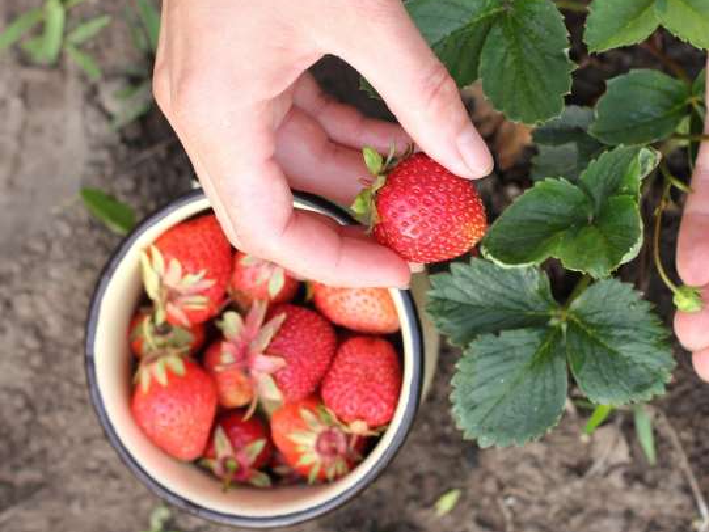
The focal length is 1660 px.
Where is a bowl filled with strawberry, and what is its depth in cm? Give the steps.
Position in the image: (254, 367)
Opposite edges: (89, 371), (435, 355)
Size in the image = √((435 − 89)² + (371 − 355)²) = 346 px
Actual size ≈ 11.0 cm
Distance from the camera = focal length × actual size / size in the image = 1660 × 11.0 / 346 = 52.8 cm
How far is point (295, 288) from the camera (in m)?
0.544
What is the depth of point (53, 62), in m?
0.616
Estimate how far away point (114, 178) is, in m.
0.607
